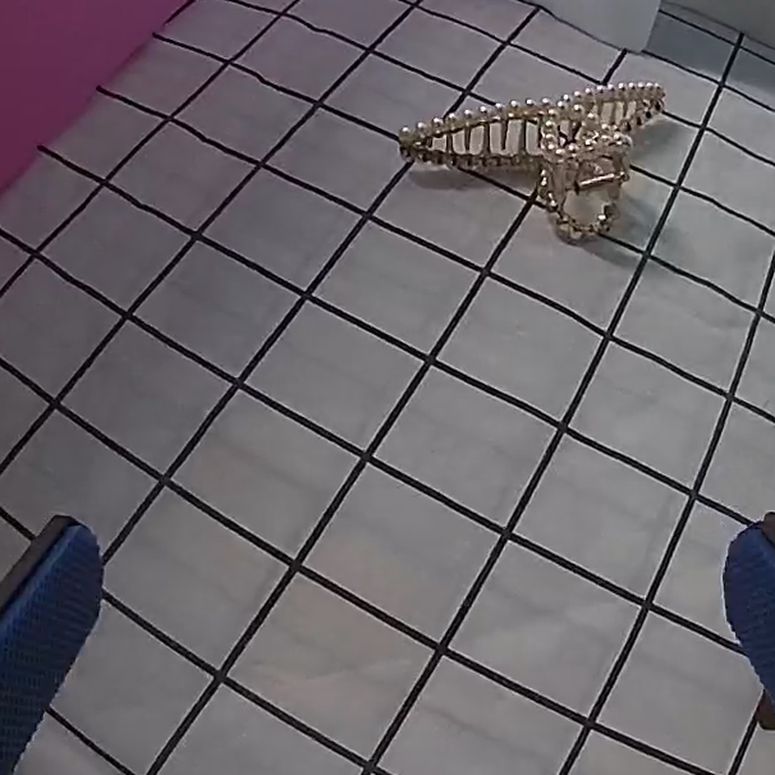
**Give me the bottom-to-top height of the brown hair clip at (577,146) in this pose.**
Roughly 35 millimeters

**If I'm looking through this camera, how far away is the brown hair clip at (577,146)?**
Roughly 259 millimeters

